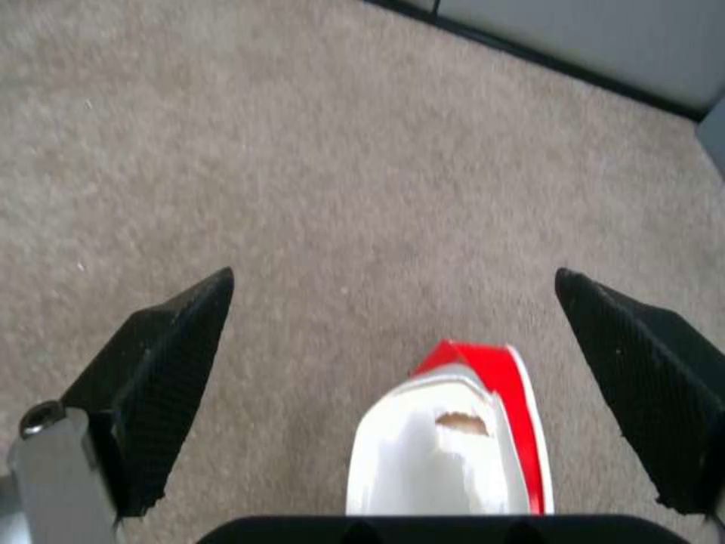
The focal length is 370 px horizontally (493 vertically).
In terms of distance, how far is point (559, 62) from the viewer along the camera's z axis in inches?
19.09

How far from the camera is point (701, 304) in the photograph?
32.7cm

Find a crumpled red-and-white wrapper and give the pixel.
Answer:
[461, 446]

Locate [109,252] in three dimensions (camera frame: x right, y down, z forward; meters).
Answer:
(-0.156, -0.009, 0.225)

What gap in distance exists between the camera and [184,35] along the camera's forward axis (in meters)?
0.345

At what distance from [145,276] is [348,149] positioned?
17.4 centimetres

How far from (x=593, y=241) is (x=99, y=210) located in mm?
396

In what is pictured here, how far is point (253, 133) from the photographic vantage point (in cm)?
30.3

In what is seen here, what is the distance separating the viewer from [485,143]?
0.371 metres

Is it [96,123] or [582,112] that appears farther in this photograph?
[582,112]

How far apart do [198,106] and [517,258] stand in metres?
0.280

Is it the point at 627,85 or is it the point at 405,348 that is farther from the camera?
the point at 627,85

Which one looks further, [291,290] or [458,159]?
[458,159]

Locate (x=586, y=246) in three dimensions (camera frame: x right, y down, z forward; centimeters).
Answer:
(20.1, -1.7, 32.9)

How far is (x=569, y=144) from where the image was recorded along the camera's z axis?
1.337 ft

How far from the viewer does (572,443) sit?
9.15 inches

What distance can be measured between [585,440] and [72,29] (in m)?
0.467

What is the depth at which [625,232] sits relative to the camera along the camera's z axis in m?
0.353
